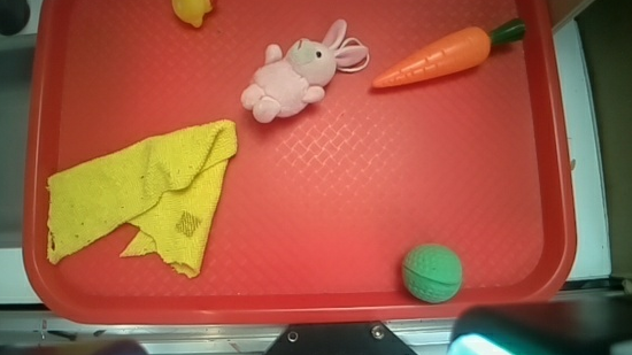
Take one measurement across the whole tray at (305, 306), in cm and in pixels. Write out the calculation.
Physical span ≈ 40.8 cm
Edge pixels: (29, 138), (564, 120)
Apparent span = √((564 - 29)² + (138 - 120)²) = 535 px
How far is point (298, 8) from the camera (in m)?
0.298
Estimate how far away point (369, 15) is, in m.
0.301
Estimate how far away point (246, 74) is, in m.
0.290
